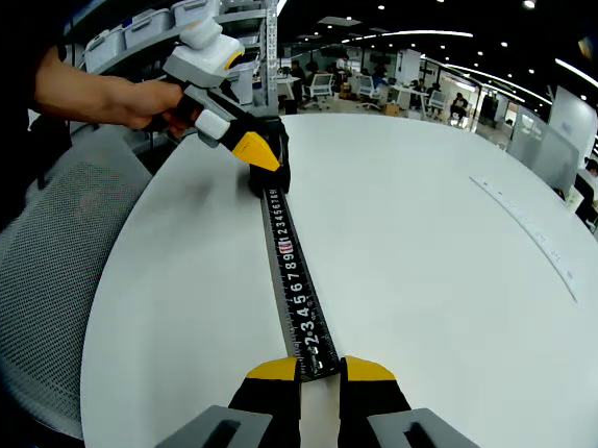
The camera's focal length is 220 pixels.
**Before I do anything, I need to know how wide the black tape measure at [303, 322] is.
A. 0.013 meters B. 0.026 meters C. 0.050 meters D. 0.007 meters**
B.

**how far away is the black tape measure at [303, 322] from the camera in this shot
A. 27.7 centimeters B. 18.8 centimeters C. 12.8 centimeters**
C.

